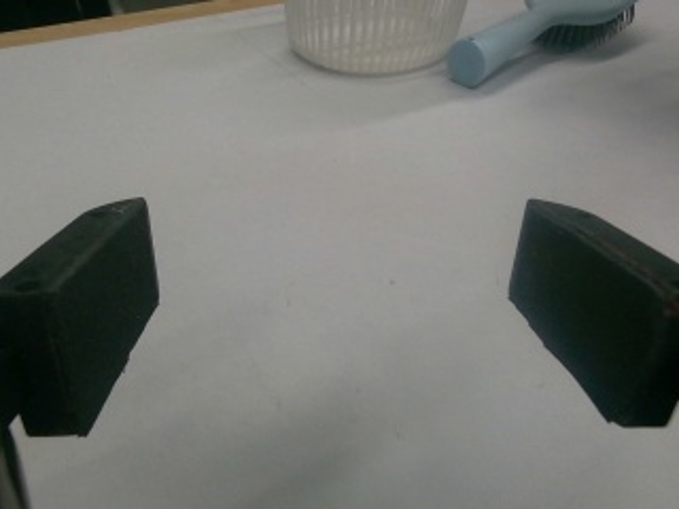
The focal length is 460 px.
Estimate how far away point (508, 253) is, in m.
0.198
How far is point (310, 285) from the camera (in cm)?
18.2
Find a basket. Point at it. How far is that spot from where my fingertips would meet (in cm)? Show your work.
Where the fingertips would meet: pixel (334, 235), depth ≈ 10.8 cm
Basket: pixel (355, 37), depth ≈ 29.4 cm
Forward = object depth − fingertip depth = 29.4 − 10.8 = 18.6 cm
Right of the fingertips ≈ 2.1 cm
Down from the fingertips ≈ -13.5 cm
Straight-line distance = √(forward² + right² + down²) = √(18.6² + 2.1² + (-13.5)²) = 23.1 cm
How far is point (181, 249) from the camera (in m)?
0.193
